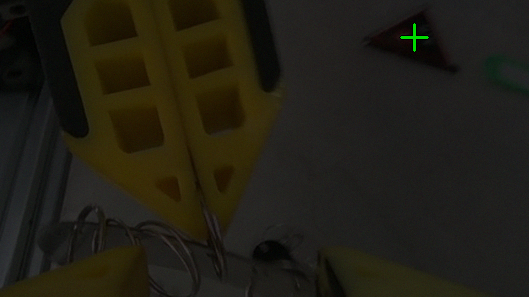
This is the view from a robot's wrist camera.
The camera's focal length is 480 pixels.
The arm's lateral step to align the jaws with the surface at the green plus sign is 5.4 inches to the right.
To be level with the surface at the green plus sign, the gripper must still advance 10.7 inches.
